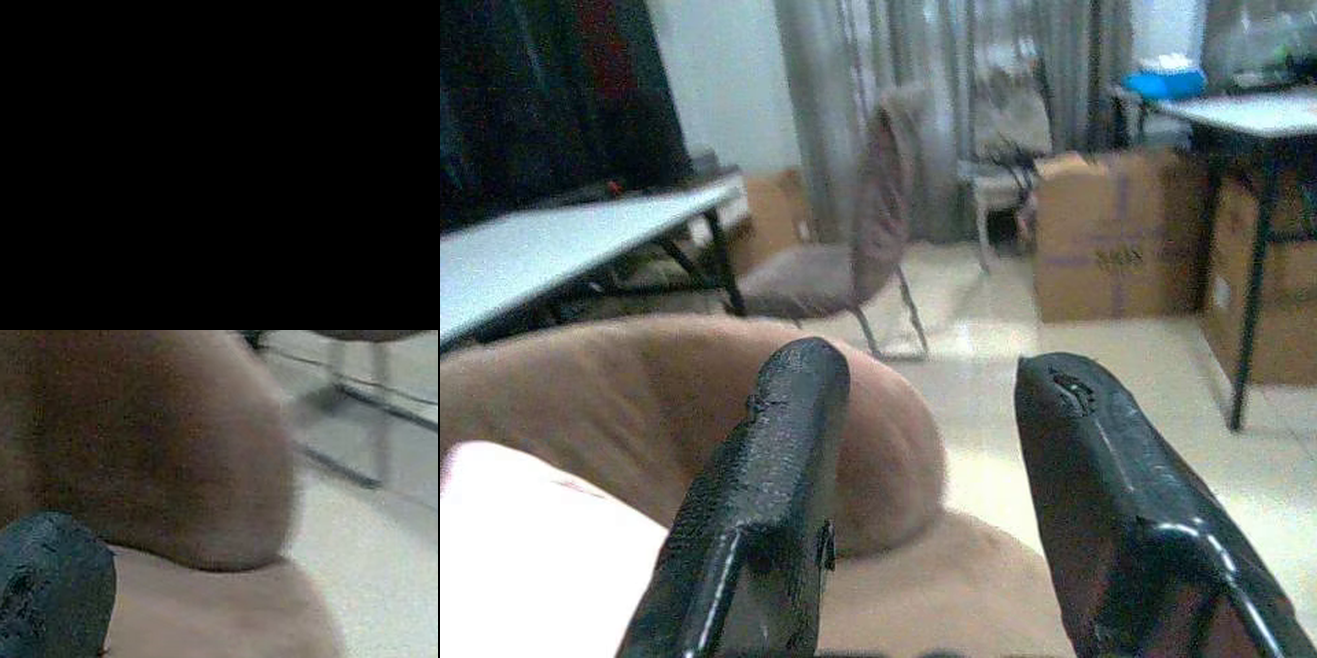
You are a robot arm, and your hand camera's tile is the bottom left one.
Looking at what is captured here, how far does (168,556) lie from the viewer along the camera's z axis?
0.81 meters

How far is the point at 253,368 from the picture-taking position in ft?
2.49

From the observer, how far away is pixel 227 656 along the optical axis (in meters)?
0.69

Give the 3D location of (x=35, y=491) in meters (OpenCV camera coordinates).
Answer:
(-0.224, -0.003, 0.838)

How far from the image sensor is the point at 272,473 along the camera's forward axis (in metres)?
0.76

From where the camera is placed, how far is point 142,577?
0.79 meters

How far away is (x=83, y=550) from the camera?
9.4cm

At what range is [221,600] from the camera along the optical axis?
0.76 metres

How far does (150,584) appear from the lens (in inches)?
30.78

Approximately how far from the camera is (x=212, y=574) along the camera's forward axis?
2.639ft
